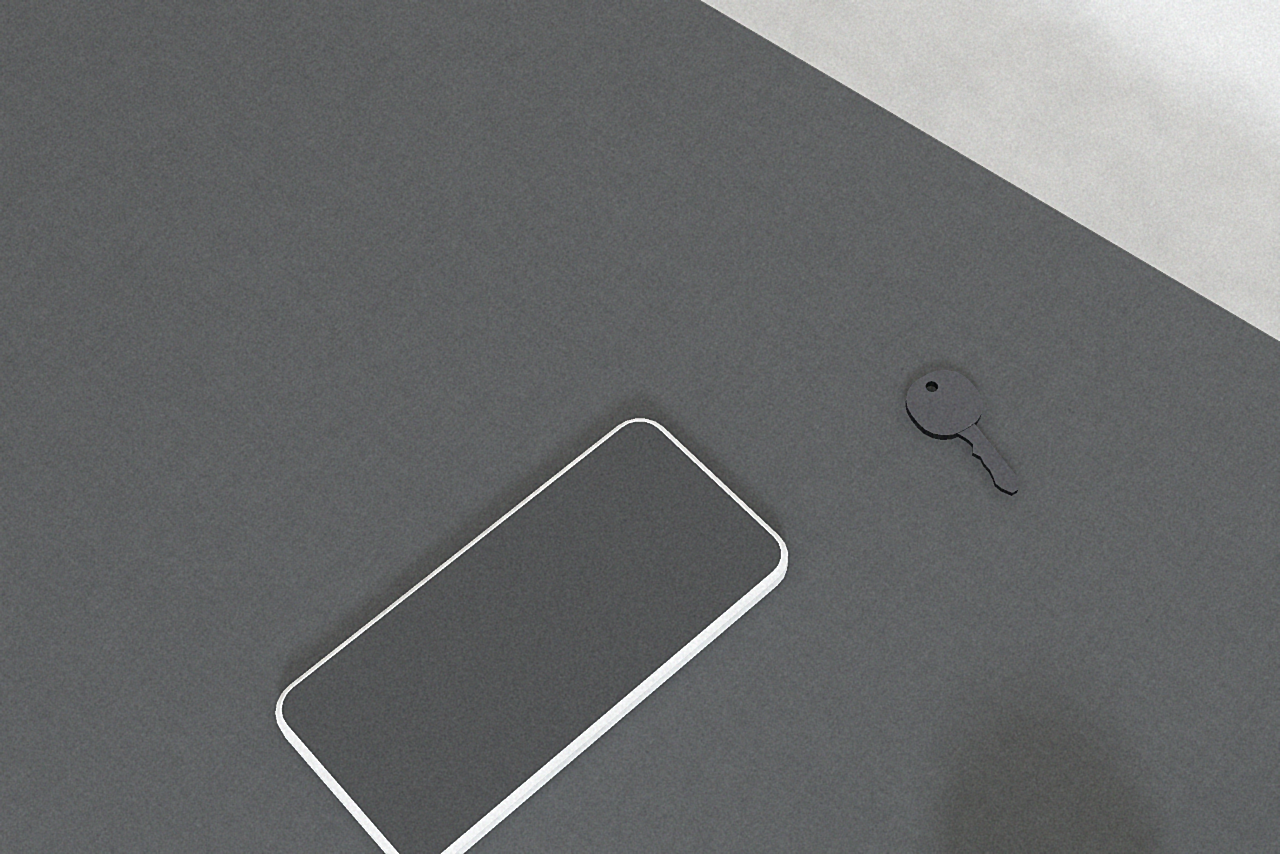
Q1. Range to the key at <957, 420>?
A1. about 62.0 cm

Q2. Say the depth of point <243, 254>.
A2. about 66.4 cm

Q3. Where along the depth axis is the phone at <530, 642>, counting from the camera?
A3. about 58.1 cm

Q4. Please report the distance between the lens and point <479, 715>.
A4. about 57.0 cm

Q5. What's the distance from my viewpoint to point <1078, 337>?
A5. about 63.8 cm

